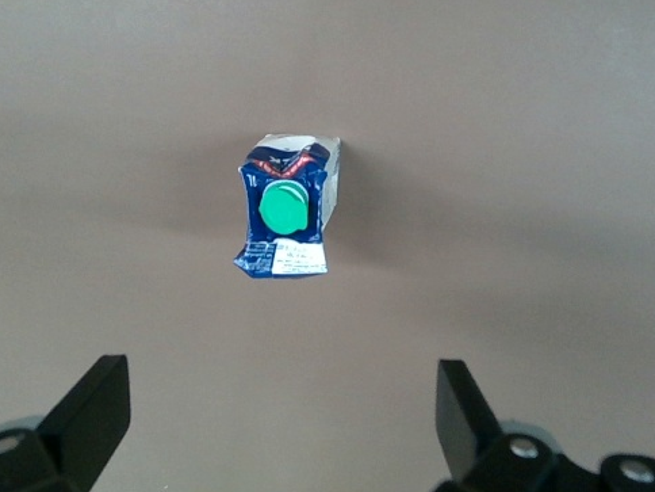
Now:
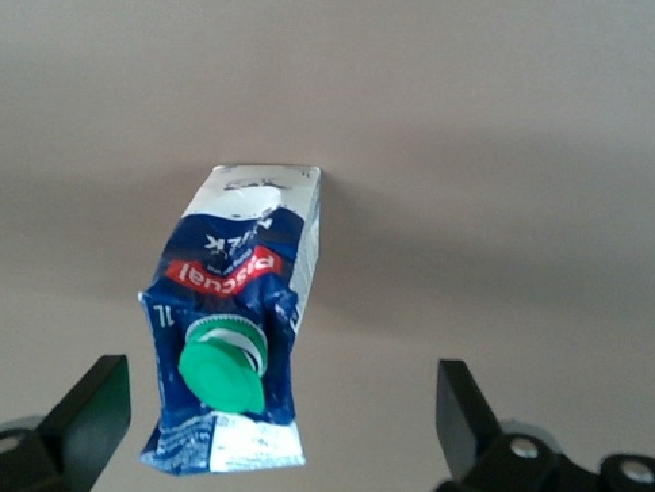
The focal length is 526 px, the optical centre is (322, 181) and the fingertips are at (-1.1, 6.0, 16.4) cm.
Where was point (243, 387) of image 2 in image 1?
[296, 213]
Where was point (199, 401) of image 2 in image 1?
[268, 232]
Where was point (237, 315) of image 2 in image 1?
[293, 180]
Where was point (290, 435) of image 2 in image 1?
[319, 250]
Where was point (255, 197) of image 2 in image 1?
[298, 140]
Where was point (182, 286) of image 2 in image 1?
[260, 168]
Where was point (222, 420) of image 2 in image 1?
[280, 246]
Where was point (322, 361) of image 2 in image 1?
[338, 286]
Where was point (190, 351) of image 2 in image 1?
[267, 196]
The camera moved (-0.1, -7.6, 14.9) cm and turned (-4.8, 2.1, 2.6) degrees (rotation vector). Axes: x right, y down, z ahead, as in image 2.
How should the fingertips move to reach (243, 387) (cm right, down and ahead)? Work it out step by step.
In image 1: (296, 213)
Lens distortion: small
With the camera's turn undone = (296, 213) rotated by (4.8, -2.1, -2.6) degrees = (277, 171)
Disparity in y = 171 - 387 = -216 px
Pixels from centre = 171 - 181 = -10 px
Depth = (focal length * move down - pixels from centre * move ahead) / disparity = (526 * (-7.6) - (-10) * 14.9) / (-216) = (-3997.6 - (-149)) / (-216) = -3848.6 / (-216) = 17.8 cm
Right of the camera = (x - centre x) * depth / focal length = (243 - 322) * 17.8 / 526 = -2.7 cm
Down from the camera = (y - centre y) * depth / focal length = (387 - 181) * 17.8 / 526 = 7.0 cm
Offset = (right, down, depth) - fingertips = (-2.7, 7.0, 17.8) - (-1.1, 6.0, 16.4) = (-1.6, 1.0, 1.4) cm
Between the fingers? maybe
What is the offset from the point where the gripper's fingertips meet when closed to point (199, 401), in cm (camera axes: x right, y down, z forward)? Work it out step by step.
In image 1: (268, 232)
Lens distortion: small
With the camera's turn undone = (268, 232) rotated by (4.8, -2.1, -2.6) degrees = (250, 191)
Disparity in y = 191 - 401 = -210 px
Pixels from centre = 191 - 181 = 10 px
Depth = (focal length * move down - pixels from centre * move ahead) / disparity = (526 * (-7.6) - 10 * 14.9) / (-210) = (-3997.6 - 149) / (-210) = -4146.6 / (-210) = 19.7 cm
Right of the camera = (x - centre x) * depth / focal length = (199 - 322) * 19.7 / 526 = -4.6 cm
Down from the camera = (y - centre y) * depth / focal length = (401 - 181) * 19.7 / 526 = 8.2 cm
Offset = (right, down, depth) - fingertips = (-4.6, 8.2, 19.7) - (-1.1, 6.0, 16.4) = (-3.5, 2.2, 3.3) cm
Between the fingers? no
